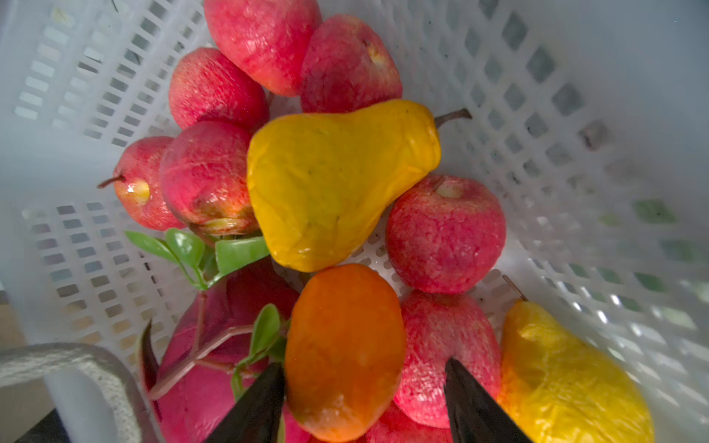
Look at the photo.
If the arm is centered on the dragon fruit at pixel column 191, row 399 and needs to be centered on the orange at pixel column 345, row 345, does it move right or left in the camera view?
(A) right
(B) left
A
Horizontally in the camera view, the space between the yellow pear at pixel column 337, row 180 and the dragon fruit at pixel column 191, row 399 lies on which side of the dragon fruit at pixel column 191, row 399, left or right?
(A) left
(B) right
B
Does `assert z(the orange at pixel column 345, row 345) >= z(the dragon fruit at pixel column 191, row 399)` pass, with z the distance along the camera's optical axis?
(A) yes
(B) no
B
